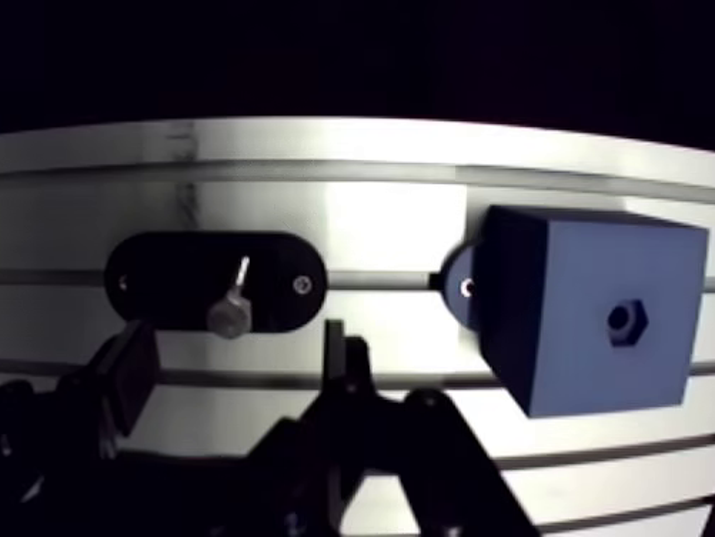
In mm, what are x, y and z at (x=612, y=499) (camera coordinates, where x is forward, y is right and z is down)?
(286, 157, 139)

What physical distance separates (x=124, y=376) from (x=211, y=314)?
0.059m

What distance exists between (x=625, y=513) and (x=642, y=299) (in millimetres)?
193

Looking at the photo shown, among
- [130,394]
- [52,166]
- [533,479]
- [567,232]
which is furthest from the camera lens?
[533,479]

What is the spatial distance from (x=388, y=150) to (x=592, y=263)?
0.104m

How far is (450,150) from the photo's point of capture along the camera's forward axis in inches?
9.56

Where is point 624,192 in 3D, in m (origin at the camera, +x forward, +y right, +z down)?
(0.255, 0.137, -0.040)

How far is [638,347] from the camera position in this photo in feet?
0.625

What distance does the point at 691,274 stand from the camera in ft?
0.611

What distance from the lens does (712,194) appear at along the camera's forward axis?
0.854 ft

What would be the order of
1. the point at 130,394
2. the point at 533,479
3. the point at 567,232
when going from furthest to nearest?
the point at 533,479 → the point at 567,232 → the point at 130,394

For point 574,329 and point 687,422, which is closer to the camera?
point 574,329

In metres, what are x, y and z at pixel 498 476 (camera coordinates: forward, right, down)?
(0.099, 0.028, 0.040)

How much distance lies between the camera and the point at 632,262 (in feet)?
0.604

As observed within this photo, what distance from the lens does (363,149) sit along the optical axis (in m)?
0.240

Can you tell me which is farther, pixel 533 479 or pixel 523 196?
pixel 533 479

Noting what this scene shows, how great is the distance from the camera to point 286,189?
0.242 metres

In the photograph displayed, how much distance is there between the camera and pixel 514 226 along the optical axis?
212mm

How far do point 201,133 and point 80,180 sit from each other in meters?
0.067

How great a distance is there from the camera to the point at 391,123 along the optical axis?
24.0 centimetres

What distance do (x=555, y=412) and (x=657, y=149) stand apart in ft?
0.495

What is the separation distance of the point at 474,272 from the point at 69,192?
0.640 ft

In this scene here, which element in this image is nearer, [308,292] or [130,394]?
[130,394]
